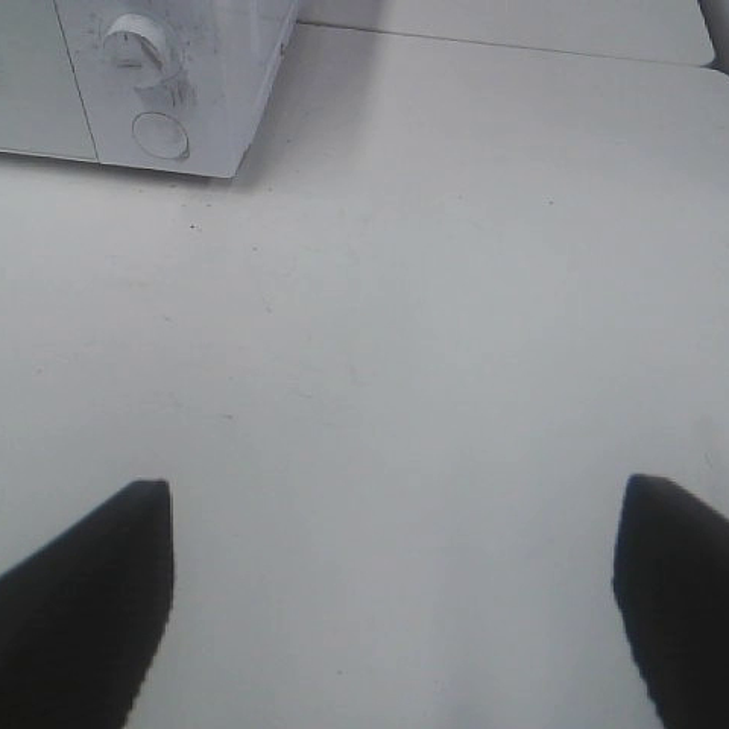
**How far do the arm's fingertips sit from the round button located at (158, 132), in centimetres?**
43.0 cm

